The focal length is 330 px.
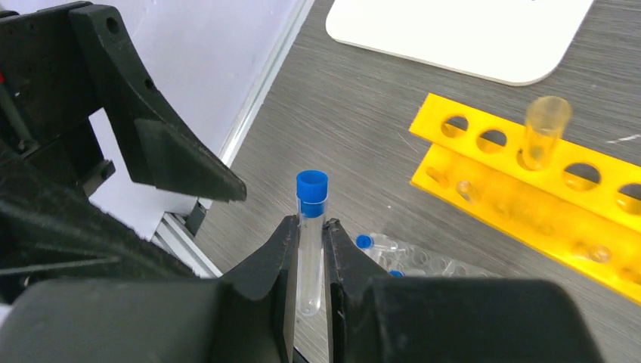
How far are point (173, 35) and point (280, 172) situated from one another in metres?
0.250

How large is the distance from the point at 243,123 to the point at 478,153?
0.408 m

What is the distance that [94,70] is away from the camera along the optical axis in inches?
6.42

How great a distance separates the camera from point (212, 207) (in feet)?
1.782

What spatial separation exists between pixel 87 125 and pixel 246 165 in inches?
13.41

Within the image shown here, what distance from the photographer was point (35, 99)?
5.52 inches

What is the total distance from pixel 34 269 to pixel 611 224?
1.265 ft

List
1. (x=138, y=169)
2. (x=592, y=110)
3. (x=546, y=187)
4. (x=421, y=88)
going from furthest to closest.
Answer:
1. (x=421, y=88)
2. (x=592, y=110)
3. (x=546, y=187)
4. (x=138, y=169)

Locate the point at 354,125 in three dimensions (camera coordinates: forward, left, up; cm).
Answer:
(43.1, -5.0, 8.0)

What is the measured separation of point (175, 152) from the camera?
182mm

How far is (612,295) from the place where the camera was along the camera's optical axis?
0.273 metres

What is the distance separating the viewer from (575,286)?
286 mm

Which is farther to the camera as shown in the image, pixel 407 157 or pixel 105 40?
pixel 407 157

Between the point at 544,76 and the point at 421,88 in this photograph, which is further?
the point at 421,88

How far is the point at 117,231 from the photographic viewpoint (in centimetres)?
12.8

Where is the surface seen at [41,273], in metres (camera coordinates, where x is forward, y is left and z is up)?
(0.133, 0.113, -0.036)

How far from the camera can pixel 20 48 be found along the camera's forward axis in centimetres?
13.1

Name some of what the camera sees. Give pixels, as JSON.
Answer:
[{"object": "clear blue-capped tube", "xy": [310, 242]}, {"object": "yellow holed rack", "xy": [529, 190]}]
